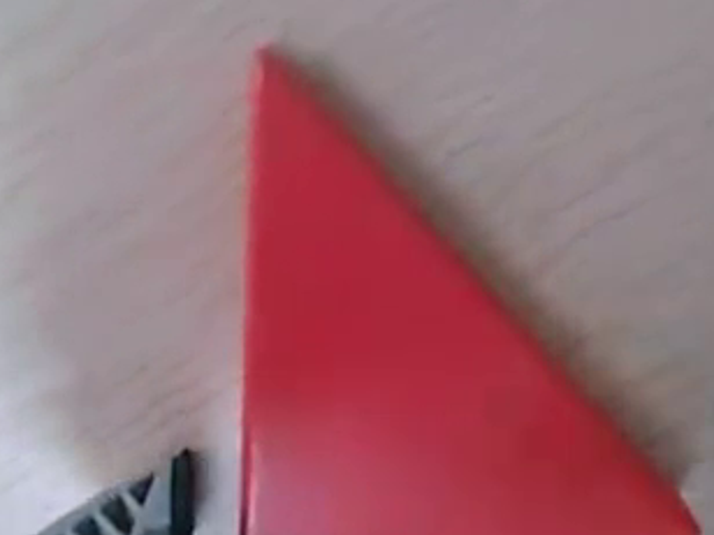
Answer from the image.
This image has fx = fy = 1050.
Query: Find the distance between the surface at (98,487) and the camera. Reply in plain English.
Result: It's 4.7 inches away.
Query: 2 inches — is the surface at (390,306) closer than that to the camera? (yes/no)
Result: No.
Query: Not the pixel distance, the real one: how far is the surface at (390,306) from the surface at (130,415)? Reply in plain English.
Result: Best guess: 1.3 inches.
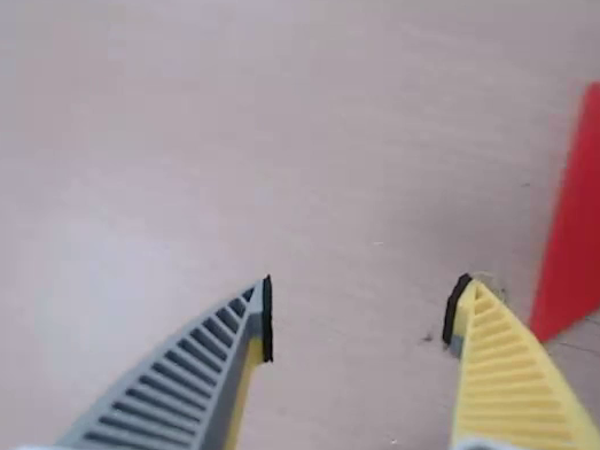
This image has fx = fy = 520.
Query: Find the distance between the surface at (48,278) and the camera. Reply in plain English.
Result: It's 8.3 inches away.
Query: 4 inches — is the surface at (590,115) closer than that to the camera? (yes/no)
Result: No.
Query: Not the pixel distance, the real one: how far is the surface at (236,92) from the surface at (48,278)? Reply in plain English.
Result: Best guess: 4.2 inches.
